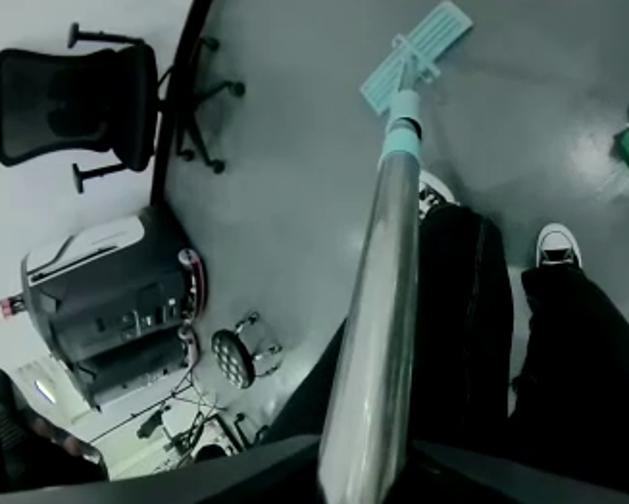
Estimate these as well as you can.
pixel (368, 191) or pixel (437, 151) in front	Pixel (437, 151)
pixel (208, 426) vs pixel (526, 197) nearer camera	Pixel (526, 197)
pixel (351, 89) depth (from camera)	87.9 centimeters
